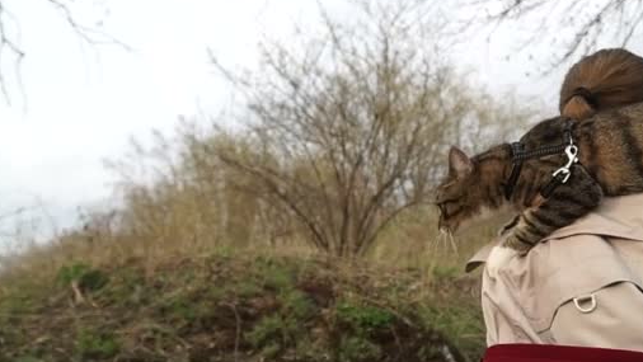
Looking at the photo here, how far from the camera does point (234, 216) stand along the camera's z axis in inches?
350

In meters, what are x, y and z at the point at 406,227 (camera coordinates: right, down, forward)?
(1.44, 0.80, 9.07)

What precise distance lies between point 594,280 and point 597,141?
0.88 m

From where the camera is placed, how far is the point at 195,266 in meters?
5.99

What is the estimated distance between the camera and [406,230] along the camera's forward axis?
9.05 meters

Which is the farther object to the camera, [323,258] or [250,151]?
[250,151]

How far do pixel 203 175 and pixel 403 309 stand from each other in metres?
5.33

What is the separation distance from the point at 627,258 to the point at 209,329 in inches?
154

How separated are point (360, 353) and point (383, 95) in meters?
5.27

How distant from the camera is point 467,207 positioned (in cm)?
262

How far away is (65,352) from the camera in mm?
4259

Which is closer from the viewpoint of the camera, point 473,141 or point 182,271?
point 182,271

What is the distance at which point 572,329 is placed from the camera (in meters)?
1.26

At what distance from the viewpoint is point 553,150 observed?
1.92 metres

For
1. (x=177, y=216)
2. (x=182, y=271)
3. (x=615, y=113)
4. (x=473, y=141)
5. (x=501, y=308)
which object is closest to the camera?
(x=501, y=308)

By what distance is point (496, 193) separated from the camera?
2426mm

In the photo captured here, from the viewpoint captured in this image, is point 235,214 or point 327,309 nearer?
point 327,309

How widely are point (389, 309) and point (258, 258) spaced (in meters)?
2.08

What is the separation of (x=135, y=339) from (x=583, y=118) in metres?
3.83

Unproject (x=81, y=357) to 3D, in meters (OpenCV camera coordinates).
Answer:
(-1.83, 1.35, 4.17)

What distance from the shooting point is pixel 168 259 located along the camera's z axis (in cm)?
624

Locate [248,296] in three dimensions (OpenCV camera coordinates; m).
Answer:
(-0.70, 1.11, 5.17)

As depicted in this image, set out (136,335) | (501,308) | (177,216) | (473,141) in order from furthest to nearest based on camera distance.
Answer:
(473,141) → (177,216) → (136,335) → (501,308)
